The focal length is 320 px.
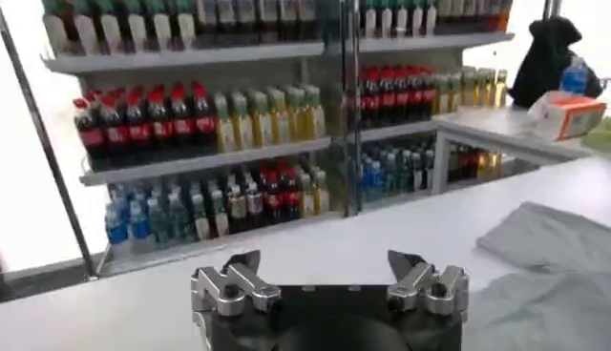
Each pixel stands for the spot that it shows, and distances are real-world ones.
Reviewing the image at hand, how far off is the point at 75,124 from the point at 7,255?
3.792 ft

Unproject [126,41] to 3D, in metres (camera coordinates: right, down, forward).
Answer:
(-0.580, -0.445, 1.008)

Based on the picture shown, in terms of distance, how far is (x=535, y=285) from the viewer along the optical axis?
344mm

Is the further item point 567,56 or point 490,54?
point 490,54

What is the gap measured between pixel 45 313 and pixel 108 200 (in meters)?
1.50

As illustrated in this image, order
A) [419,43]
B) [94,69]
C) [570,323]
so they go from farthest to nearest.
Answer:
[419,43]
[94,69]
[570,323]

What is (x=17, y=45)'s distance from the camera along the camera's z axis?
53.21 inches

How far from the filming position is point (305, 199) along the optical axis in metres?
1.33

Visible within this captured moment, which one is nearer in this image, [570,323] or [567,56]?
[570,323]

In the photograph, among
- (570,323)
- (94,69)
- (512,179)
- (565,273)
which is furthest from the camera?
(94,69)

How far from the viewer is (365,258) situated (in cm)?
41.0

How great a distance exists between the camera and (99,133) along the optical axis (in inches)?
40.18

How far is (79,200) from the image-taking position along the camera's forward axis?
1627 millimetres

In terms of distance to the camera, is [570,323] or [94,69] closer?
[570,323]

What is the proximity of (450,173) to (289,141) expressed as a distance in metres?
0.85

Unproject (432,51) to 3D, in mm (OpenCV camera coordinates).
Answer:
(702, -714, 1739)

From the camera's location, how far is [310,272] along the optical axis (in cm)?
39.0

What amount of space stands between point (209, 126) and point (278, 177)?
337 millimetres

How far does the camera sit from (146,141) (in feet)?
3.52

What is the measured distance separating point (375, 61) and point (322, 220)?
2.867 feet

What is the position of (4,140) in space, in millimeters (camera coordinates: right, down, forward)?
(-1412, -182, 1465)

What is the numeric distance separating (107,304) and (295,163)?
1163 mm

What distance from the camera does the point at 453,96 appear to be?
1448mm
